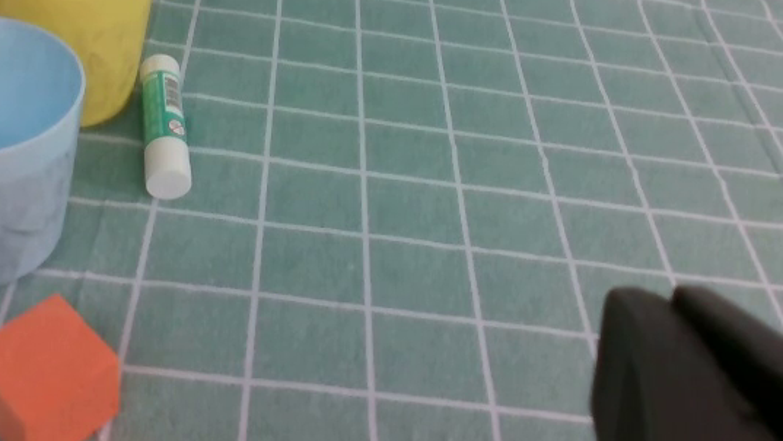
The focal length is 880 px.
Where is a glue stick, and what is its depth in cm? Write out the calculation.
Pixel: (168, 178)
Edges: (144, 127), (185, 126)
Span in pixels = √((185 − 144)² + (127 − 126)²) = 41 px
Real span ≈ 1.9 cm
Distance = focal length × real span / span in pixels = 880 × 1.9 / 41 = 40.8 cm
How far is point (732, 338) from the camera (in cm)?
9.7
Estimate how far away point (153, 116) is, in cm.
42.1
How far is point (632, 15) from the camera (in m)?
0.607
